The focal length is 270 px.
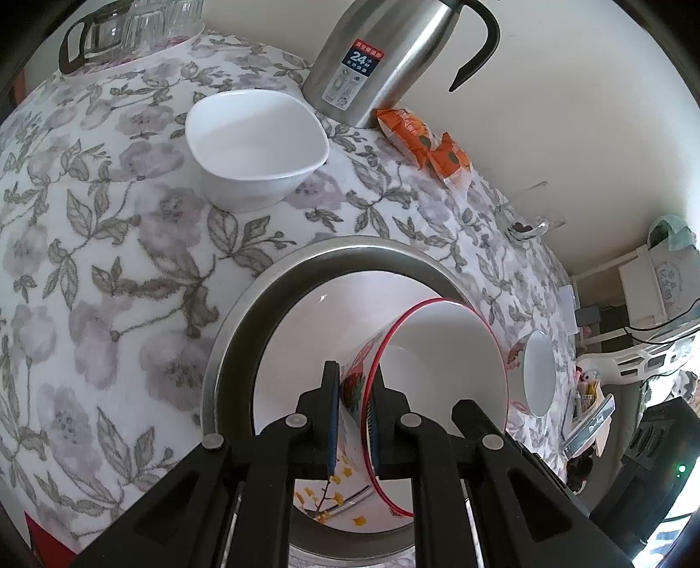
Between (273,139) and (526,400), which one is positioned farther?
(526,400)

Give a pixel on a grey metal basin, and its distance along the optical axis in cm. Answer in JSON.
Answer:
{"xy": [245, 315], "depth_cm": 13.4}

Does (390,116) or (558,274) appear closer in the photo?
(390,116)

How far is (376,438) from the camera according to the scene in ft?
0.253

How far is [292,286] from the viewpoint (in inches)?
5.99

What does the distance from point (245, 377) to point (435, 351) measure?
0.116 m

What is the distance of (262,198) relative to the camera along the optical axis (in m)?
0.187

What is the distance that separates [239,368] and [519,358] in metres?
0.288

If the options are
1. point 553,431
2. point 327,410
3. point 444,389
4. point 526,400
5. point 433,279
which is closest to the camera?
point 327,410

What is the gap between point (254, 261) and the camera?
0.655 ft

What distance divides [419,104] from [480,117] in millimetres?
114

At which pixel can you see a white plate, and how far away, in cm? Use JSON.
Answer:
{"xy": [298, 350], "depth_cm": 14.4}

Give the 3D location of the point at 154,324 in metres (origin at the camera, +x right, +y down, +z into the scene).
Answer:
(-0.137, 0.017, 0.153)

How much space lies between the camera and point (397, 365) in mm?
162

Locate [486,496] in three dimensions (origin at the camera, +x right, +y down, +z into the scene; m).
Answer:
(0.038, 0.054, 0.052)

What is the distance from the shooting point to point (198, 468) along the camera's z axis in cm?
5.5

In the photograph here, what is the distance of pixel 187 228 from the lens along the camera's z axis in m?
0.180

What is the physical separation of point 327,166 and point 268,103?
0.095 meters

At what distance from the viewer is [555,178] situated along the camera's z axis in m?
0.396
